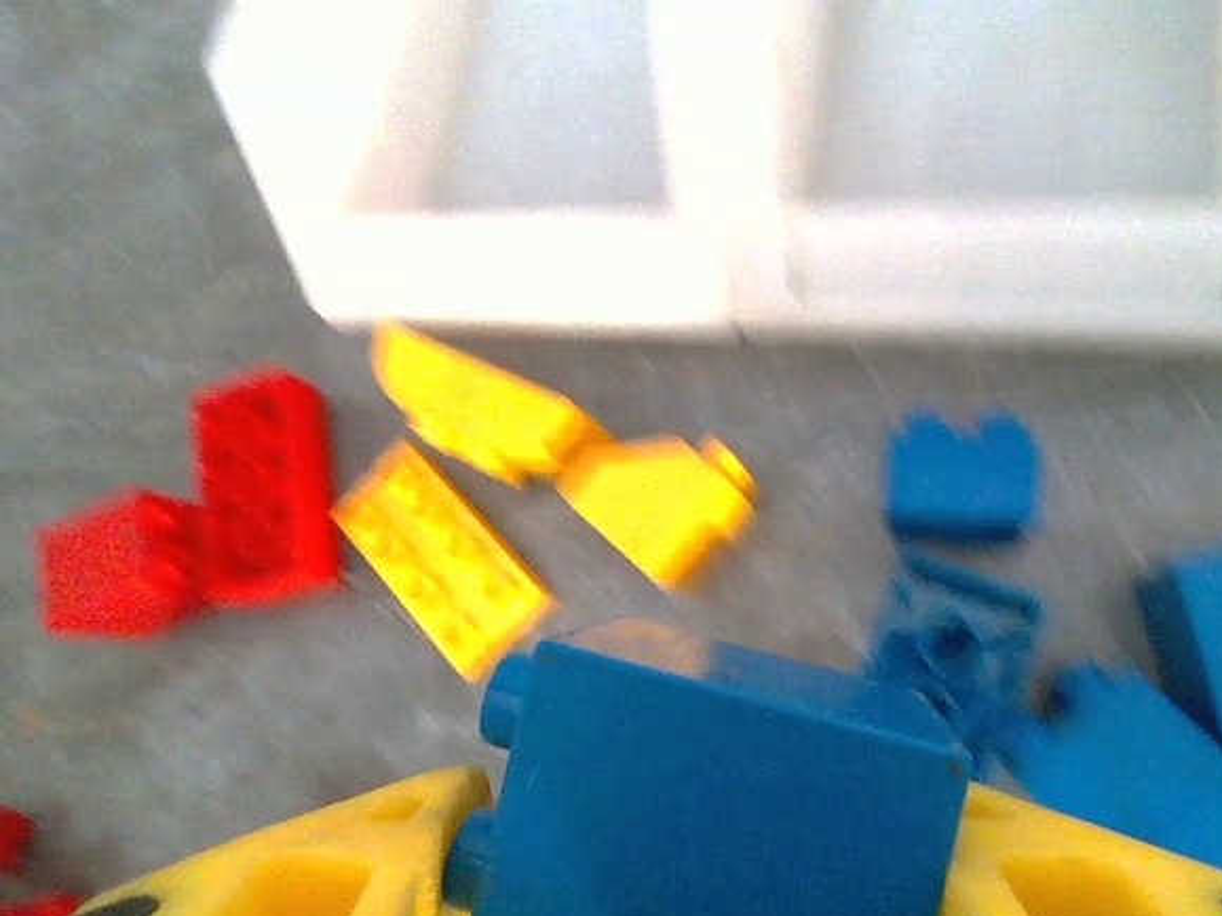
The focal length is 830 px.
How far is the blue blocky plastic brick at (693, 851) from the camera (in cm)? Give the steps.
True size ≈ 3.8 cm
Opposite edges: (489, 819), (941, 890)
Apparent size = √((941 − 489)² + (890 − 819)²) = 458 px
Depth = focal length × true size ÷ apparent size = 830 × 3.8 ÷ 458 = 6.9 cm
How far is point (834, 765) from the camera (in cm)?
6.8
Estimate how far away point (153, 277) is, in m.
0.292
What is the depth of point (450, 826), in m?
0.077
